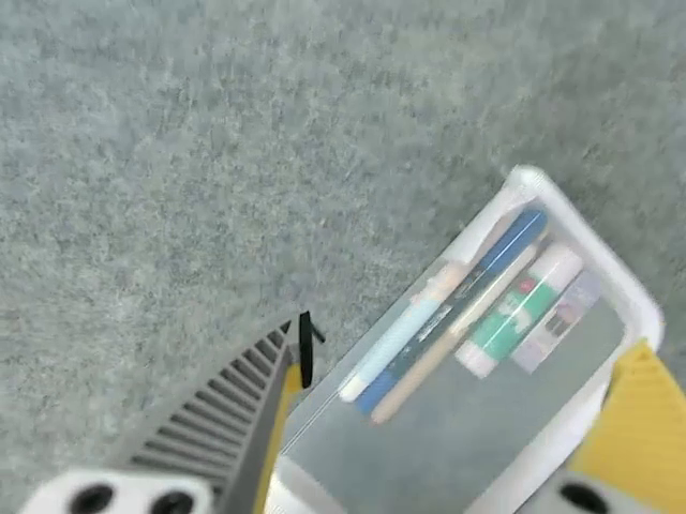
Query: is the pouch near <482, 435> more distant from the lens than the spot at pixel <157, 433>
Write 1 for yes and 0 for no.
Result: 1
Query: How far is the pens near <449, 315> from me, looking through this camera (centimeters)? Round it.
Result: 26 cm.
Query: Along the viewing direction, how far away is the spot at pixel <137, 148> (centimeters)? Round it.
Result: 23 cm.
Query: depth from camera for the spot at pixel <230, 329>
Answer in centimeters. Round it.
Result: 24 cm.
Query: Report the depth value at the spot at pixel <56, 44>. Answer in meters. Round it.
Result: 0.23 m.
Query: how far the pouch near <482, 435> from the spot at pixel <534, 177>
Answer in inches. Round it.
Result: 6 in.
